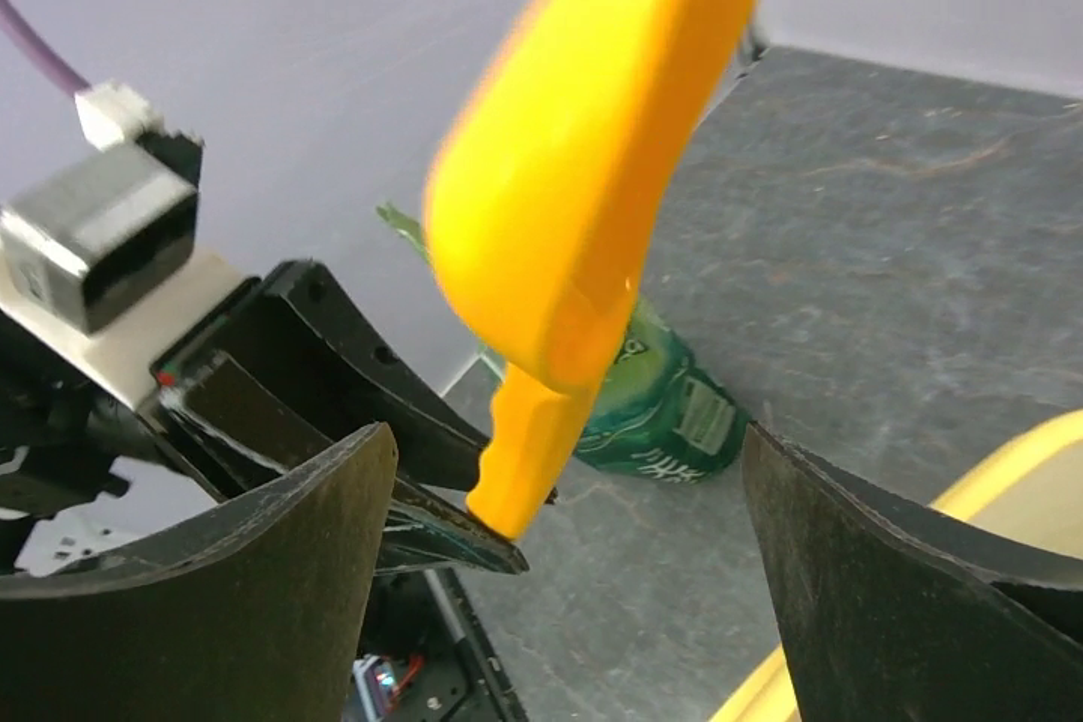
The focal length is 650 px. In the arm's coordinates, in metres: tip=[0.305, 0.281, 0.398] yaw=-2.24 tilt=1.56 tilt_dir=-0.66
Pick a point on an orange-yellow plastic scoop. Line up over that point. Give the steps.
Orange-yellow plastic scoop: pixel (570, 134)
Going straight down, the gripper lands at: (890, 710)
Offset right in the picture ≈ 0.040 m (measured in the arm's xy plane; from this camera angle, the point appears left of the landing spot)
Offset up in the picture ≈ 0.006 m
Picture right, in the arm's axes = (cos(yaw), sin(yaw)) = (cos(-2.24), sin(-2.24)) = (-0.620, -0.784)
Picture up, in the arm's axes = (-sin(yaw), cos(yaw)) = (0.784, -0.620)
Move = offset right · picture right + offset up · picture up = 0.040 · (-0.620, -0.784) + 0.006 · (0.784, -0.620) = (-0.020, -0.035) m
New position = tip + move = (0.305, 0.281) + (-0.020, -0.035) = (0.285, 0.246) m
Distance to move = √((-0.020)² + (-0.035)²) = 0.040 m
Lined up before moving (within 0.02 m)? 0.040 ≥ 0.02, so no
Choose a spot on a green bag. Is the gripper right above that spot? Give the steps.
Green bag: pixel (664, 432)
Going straight down, the gripper lands at: (890, 710)
Offset right in the picture ≈ -0.092 m
Offset up in the picture ≈ 0.185 m
Picture right, in the arm's axes = (cos(yaw), sin(yaw)) = (cos(-2.24), sin(-2.24)) = (-0.620, -0.784)
Picture up, in the arm's axes = (-sin(yaw), cos(yaw)) = (0.784, -0.620)
Move = offset right · picture right + offset up · picture up = -0.092 · (-0.620, -0.784) + 0.185 · (0.784, -0.620) = (0.202, -0.043) m
New position = tip + move = (0.305, 0.281) + (0.202, -0.043) = (0.507, 0.238) m
Distance to move = √(0.202² + (-0.043)²) = 0.207 m
Lined up (within 0.02 m)? 0.207 ≥ 0.02, so no
